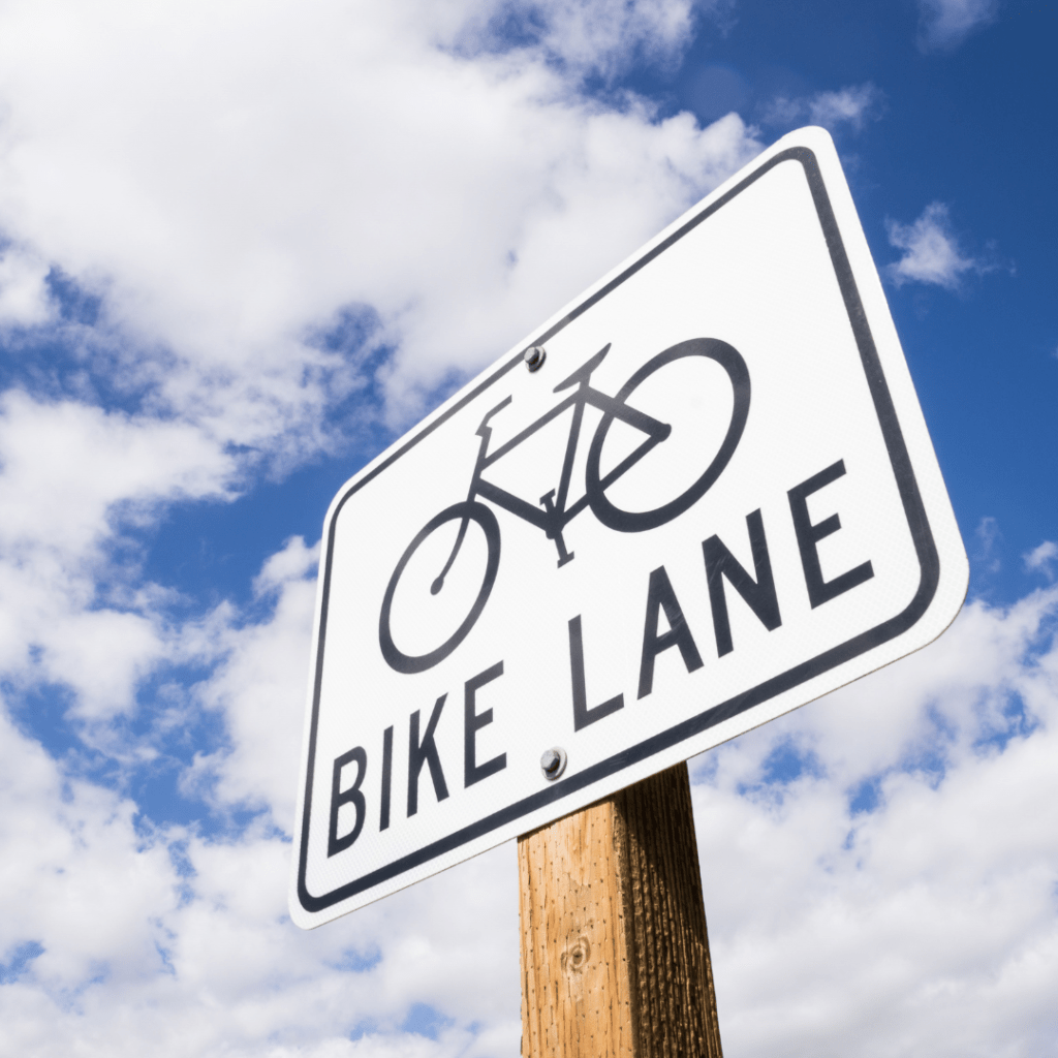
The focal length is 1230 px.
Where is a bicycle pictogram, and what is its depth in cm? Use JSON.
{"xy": [560, 496], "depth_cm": 95.7}
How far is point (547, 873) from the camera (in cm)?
86.1
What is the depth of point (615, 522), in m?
0.901
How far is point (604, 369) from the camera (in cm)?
99.3
